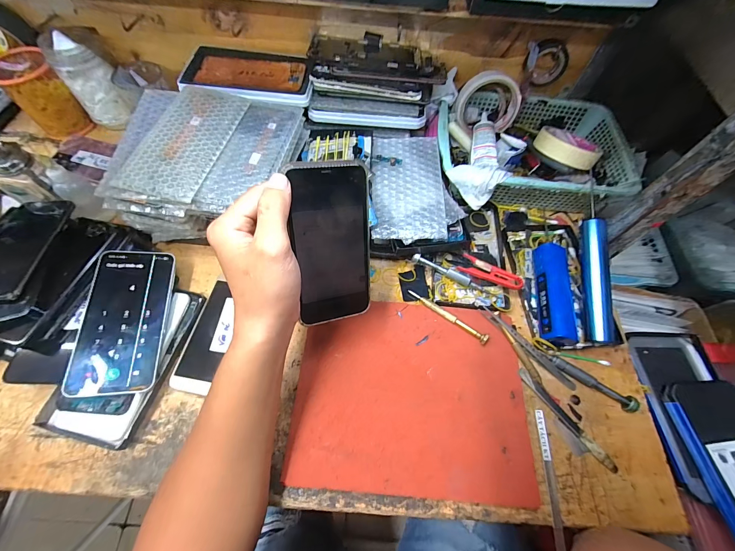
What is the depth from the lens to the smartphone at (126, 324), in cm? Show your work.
Edges: (136, 251), (105, 395)
Actual size across the line of sight: about 16.7 cm
Size in pixels = sqrt((136 - 105)^2 + (395 - 251)^2) = 147 px
Focal length: about 310 px
Distance = focal length * actual size / size in pixels = 310 * 16.7 / 147 = 35.2 cm
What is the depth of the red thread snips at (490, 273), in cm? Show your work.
Edges: (462, 256), (524, 284)
Actual size across the line of sight: about 9.0 cm
Size in pixels = sqrt((524 - 462)^2 + (284 - 256)^2) = 68 px
Distance = focal length * actual size / size in pixels = 310 * 9.0 / 68 = 41.0 cm
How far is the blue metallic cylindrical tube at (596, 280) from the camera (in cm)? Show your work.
Edges: (590, 218), (601, 344)
Actual size across the line of sight: about 15.8 cm
Size in pixels = sqrt((601 - 590)^2 + (344 - 218)^2) = 126 px
Distance = focal length * actual size / size in pixels = 310 * 15.8 / 126 = 38.9 cm
